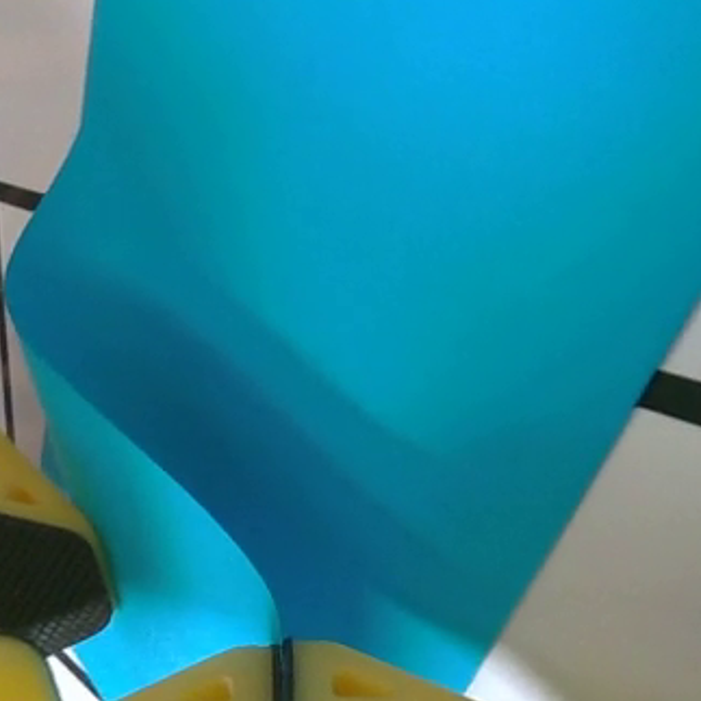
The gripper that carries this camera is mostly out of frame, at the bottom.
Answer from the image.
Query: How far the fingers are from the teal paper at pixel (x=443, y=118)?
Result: 63 mm
